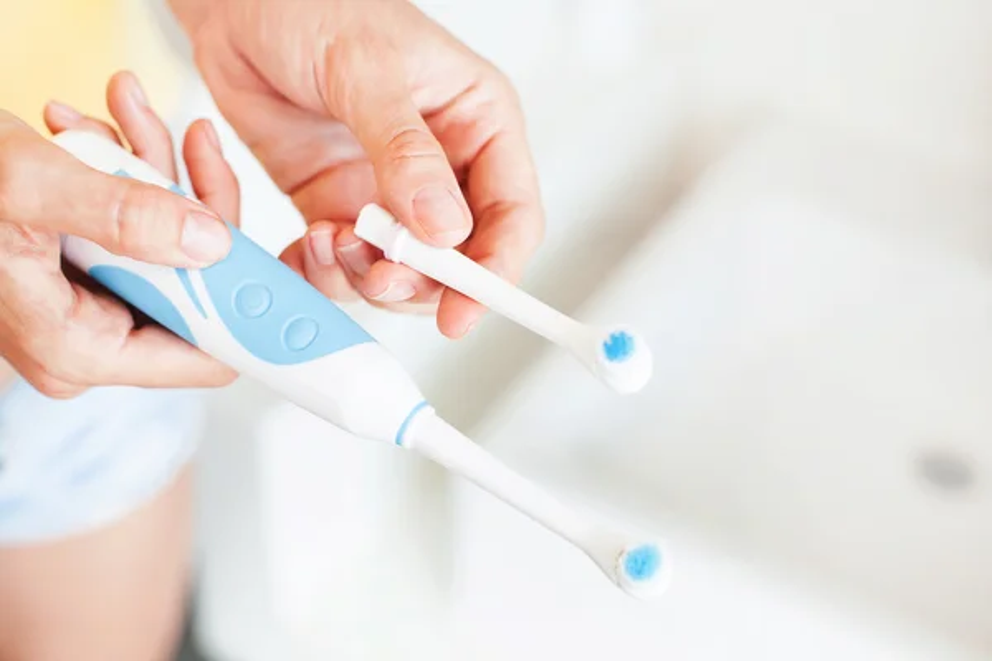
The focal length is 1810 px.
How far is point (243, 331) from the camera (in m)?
0.52
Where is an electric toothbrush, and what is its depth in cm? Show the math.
Pixel: (326, 364)
Edges: (58, 141), (663, 587)
Size in the image = √((663 − 58)² + (587 − 141)²) = 752 px
True size ≈ 21.5 cm
Distance = focal length × true size ÷ size in the image = 1810 × 21.5 ÷ 752 = 51.7 cm
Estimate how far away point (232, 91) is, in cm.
67.5
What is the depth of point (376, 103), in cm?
57.3
